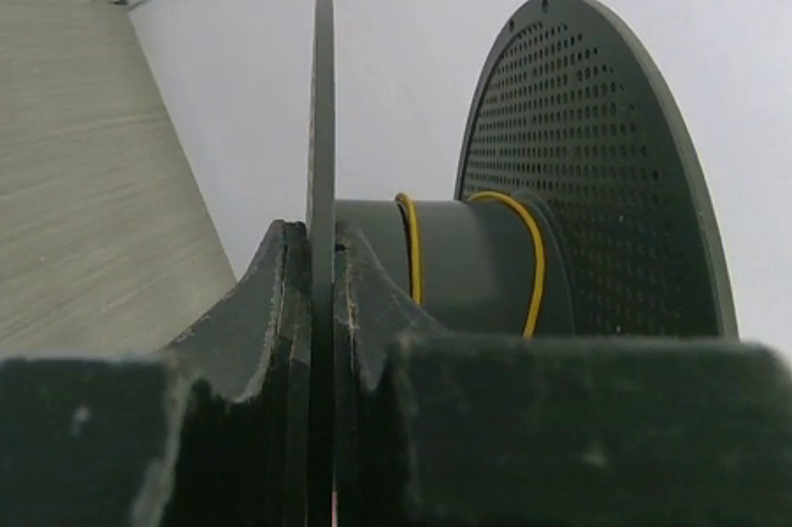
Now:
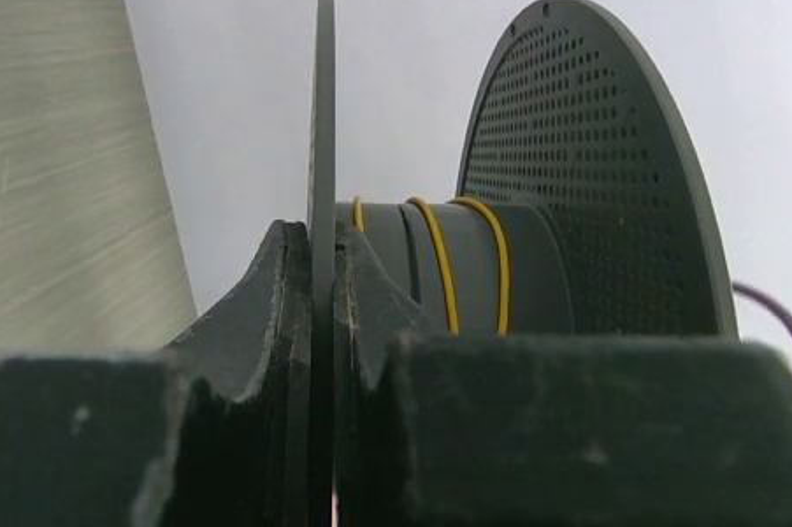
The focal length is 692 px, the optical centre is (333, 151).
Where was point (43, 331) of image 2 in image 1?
hidden
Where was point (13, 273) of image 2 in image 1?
hidden
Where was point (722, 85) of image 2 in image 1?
[726, 97]
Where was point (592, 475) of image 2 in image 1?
on the gripper
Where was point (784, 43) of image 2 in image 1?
[773, 48]
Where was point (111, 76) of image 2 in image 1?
[175, 196]
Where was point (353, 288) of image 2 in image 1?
on the gripper
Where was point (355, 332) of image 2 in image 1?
on the gripper
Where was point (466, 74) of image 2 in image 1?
hidden
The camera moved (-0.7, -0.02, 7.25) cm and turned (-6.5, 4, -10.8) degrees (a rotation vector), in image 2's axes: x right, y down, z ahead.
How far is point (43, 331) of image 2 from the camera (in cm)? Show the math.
Same point in image 1: hidden, so can't triangulate
Depth by eye ≈ 57.1 cm
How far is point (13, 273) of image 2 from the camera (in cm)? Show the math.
Same point in image 1: hidden, so can't triangulate
Depth by eye ≈ 54.9 cm
